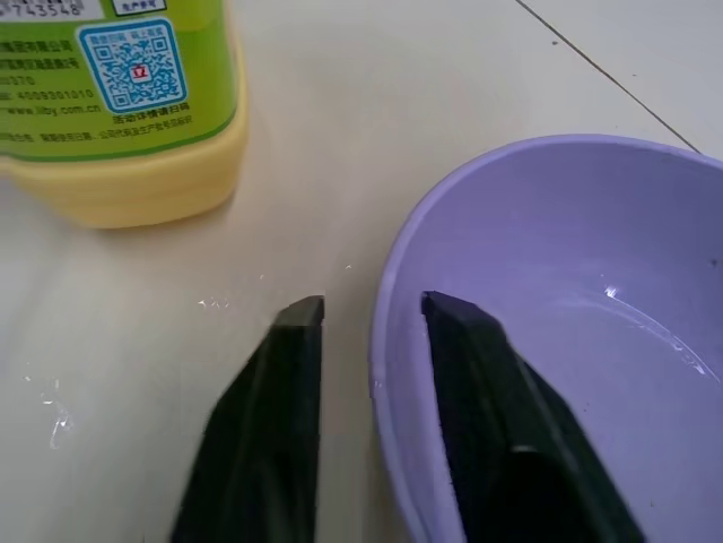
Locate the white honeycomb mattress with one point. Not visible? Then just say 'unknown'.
unknown
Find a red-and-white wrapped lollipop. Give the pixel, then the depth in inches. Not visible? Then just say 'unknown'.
unknown
